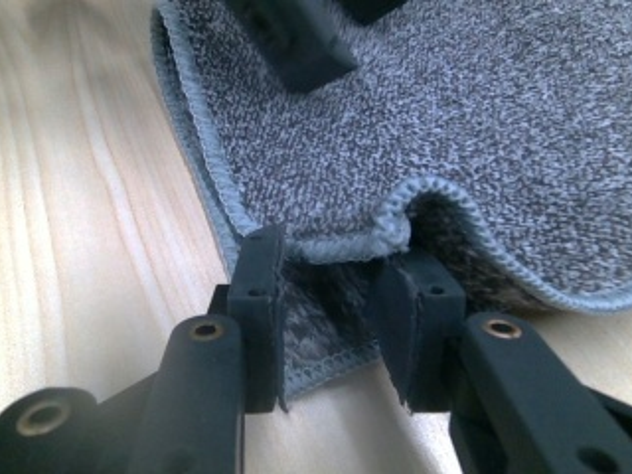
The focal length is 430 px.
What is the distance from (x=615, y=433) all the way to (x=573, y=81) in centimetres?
13.2

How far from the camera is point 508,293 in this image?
9.0cm

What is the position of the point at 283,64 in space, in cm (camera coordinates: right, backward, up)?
(-1.0, -12.6, 5.1)

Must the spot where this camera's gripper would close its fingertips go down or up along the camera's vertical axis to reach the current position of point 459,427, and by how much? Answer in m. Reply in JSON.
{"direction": "down", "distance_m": 0.023}

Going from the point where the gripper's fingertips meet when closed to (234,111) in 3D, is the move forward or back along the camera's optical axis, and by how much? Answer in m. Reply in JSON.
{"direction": "forward", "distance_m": 0.019}

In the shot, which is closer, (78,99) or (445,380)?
(445,380)

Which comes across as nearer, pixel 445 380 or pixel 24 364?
pixel 445 380

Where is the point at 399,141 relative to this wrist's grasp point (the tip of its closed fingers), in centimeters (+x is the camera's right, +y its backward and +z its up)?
(2.2, -1.0, 3.3)

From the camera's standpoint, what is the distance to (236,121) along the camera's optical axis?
12.9cm

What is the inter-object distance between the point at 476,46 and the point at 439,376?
13.7 centimetres

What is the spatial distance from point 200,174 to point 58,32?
115 millimetres

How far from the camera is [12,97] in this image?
15.3cm

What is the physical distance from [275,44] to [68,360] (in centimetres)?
10.2

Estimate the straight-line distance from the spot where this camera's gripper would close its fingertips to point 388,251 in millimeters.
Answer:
32

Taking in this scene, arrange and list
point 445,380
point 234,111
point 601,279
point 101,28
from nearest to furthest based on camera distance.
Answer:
point 445,380 < point 601,279 < point 234,111 < point 101,28

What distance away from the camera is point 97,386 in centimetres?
10.0

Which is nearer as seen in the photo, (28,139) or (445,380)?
(445,380)

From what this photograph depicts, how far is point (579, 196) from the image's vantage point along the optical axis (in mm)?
109

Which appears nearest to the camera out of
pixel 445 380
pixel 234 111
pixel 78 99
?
pixel 445 380

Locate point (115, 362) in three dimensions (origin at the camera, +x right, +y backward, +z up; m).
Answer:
(-0.050, -0.103, -0.031)

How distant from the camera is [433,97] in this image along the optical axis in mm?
139

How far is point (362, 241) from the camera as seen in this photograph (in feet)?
0.28

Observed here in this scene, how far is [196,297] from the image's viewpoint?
11.3cm

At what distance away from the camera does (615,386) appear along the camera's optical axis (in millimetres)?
105

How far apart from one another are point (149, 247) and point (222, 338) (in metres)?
0.07

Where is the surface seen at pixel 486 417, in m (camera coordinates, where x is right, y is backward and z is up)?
(0.025, -0.063, -0.026)

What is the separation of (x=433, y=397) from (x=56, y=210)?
0.12 meters
